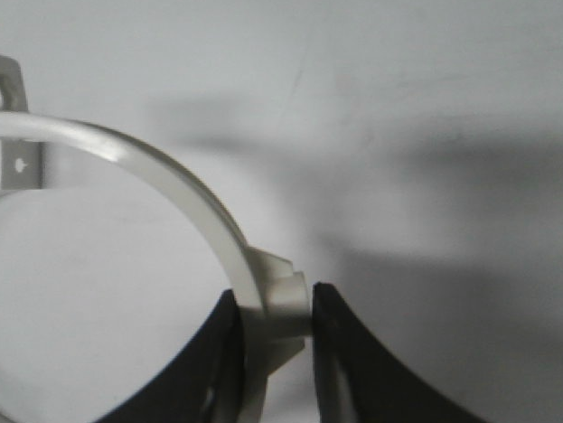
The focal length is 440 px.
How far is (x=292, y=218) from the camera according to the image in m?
0.173

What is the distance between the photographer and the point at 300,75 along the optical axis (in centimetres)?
17.1

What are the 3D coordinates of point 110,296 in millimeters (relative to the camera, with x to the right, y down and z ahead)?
(-72, 36, 190)

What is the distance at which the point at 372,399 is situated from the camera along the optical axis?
0.068 metres

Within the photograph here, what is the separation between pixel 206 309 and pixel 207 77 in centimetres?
9.4

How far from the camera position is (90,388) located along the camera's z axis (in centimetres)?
19.4

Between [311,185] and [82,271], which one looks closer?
[311,185]

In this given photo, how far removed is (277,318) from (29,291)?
0.483 ft

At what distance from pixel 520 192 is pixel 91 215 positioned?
16.8 cm

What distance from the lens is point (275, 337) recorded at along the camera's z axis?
103 millimetres

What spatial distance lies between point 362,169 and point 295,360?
0.078 meters

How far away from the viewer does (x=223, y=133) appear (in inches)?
7.00

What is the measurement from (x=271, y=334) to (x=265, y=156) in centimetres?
8.8

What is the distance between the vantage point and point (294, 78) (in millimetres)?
171

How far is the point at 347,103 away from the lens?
16.7 centimetres

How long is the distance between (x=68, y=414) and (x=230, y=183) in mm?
124

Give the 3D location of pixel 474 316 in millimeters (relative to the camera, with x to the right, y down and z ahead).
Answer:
(69, 37, 161)

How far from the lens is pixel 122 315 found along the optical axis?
189mm

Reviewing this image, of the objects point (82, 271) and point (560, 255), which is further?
point (82, 271)

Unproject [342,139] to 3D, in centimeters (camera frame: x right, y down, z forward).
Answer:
(2.3, -2.7, 16.8)
